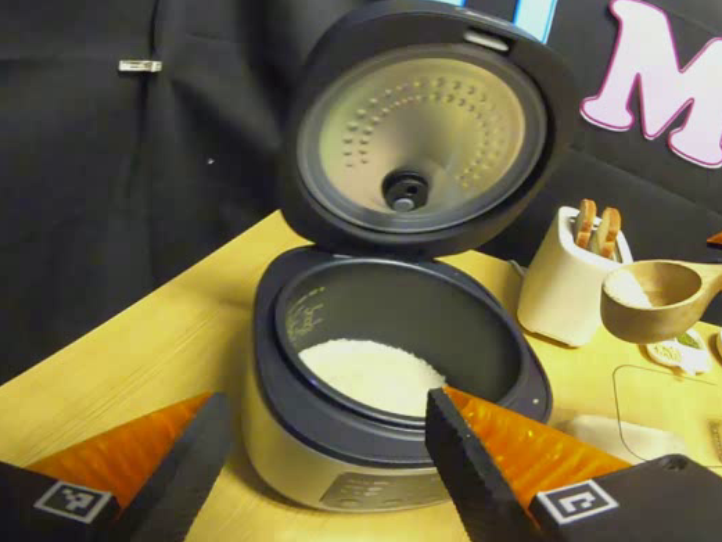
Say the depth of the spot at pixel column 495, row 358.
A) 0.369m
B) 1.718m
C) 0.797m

A

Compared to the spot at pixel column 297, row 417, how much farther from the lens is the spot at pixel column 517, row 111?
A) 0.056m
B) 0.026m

A

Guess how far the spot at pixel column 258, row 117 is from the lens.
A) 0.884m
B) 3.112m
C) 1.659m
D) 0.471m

A

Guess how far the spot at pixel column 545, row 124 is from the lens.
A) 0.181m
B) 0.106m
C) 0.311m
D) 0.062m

C

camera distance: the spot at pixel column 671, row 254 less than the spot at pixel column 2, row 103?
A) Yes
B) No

B

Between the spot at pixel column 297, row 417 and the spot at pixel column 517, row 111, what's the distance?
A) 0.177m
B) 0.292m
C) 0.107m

B

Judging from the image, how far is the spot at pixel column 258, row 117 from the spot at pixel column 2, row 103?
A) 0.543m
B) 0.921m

A

